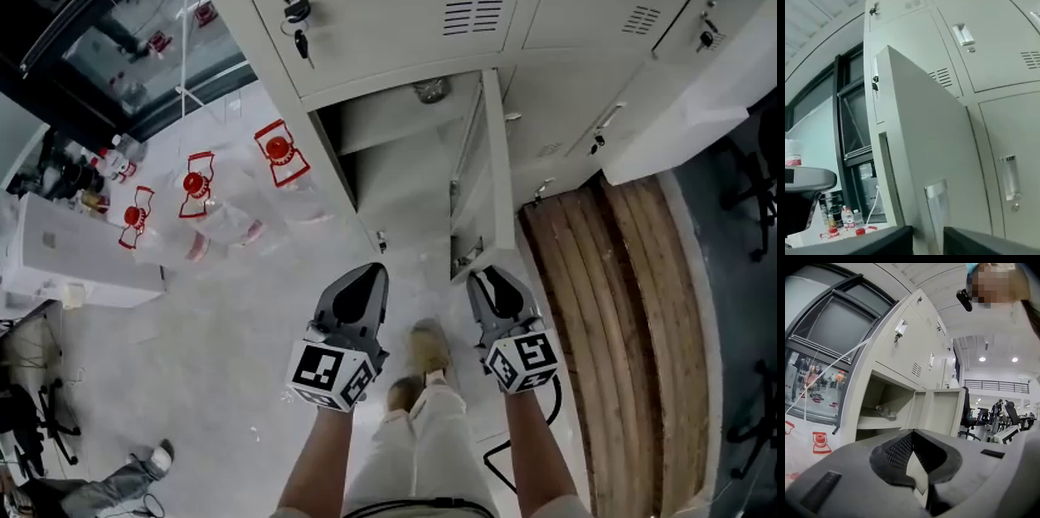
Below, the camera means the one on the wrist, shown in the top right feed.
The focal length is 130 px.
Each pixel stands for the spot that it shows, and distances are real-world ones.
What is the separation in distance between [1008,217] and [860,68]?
7.058ft

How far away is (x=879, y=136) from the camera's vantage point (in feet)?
1.322

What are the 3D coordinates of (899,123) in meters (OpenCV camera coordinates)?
(-0.012, -0.003, 0.119)

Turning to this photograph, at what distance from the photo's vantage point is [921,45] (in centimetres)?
42.9

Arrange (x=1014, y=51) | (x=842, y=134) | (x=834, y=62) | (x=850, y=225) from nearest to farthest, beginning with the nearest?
(x=1014, y=51) < (x=850, y=225) < (x=842, y=134) < (x=834, y=62)

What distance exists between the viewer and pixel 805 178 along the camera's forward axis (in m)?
0.144

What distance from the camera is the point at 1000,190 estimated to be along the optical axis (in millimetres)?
246

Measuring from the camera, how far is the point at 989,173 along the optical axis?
267 millimetres

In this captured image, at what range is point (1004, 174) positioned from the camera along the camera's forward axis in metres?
0.252

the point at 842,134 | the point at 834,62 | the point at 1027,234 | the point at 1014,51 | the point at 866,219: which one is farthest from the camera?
the point at 834,62

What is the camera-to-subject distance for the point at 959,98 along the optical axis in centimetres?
33.9

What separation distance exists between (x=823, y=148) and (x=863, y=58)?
4.415 feet

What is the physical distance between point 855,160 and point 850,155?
0.283 feet

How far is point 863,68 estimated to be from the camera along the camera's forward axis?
181.7cm

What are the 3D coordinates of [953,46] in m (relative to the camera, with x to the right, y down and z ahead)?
(0.116, -0.255, 0.387)

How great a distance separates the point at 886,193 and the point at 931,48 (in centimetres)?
46.7

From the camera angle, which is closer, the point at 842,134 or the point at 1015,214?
the point at 1015,214

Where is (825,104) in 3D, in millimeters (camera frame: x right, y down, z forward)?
(-1249, -372, 1816)

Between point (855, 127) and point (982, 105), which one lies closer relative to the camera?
point (982, 105)

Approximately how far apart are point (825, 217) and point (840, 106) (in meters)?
1.247

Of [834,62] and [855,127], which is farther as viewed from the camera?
[834,62]

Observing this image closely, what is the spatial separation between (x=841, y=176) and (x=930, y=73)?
4.523 ft

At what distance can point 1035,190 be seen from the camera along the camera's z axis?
0.214 meters
